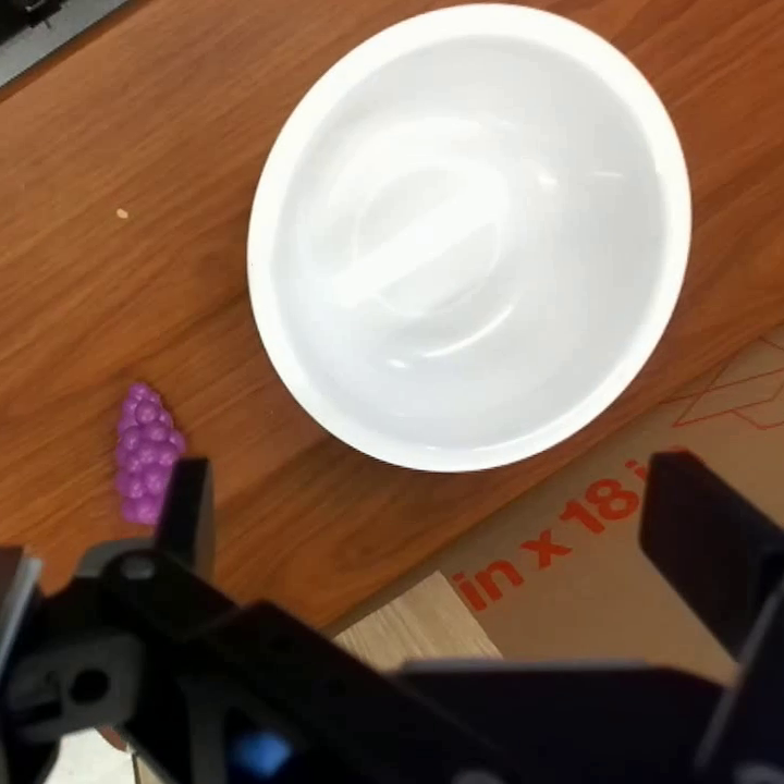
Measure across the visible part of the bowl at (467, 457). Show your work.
Real size ≈ 20.4 cm
Opposite edges: (248, 239), (690, 239)
Apparent size = 690 − 248 = 442 px
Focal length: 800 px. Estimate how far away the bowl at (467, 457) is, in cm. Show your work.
Distance from the camera = focal length × real size / apparent size = 800 × 20.4 / 442 = 36.9 cm
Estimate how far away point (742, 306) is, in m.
0.464
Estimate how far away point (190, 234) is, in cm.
39.7
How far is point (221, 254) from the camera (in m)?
0.403
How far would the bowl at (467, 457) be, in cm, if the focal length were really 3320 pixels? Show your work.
Distance from the camera = focal length × real size / apparent size = 3320 × 20.4 / 442 = 153.2 cm
